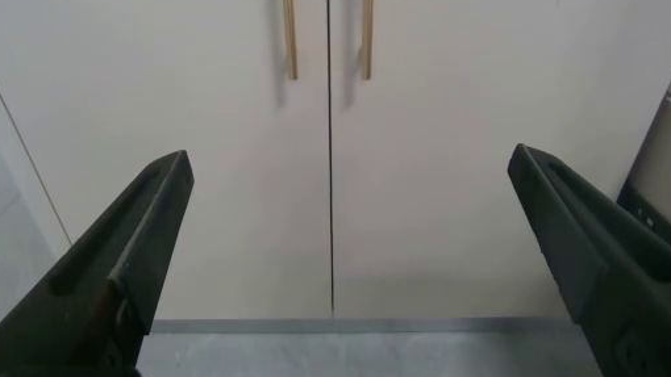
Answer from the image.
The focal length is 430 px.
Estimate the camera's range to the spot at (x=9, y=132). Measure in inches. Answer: The spot at (x=9, y=132) sits about 21.7 in away.
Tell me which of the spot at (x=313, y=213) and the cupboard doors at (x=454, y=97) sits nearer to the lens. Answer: Pretty sure it's the cupboard doors at (x=454, y=97).
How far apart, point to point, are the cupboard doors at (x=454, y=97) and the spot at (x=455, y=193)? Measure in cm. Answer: About 15.2 cm, straight-line.
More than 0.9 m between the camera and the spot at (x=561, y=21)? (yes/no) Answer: No.
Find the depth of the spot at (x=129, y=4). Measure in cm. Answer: 46.1 cm.
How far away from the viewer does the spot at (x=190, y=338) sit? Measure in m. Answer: That's 0.842 m.
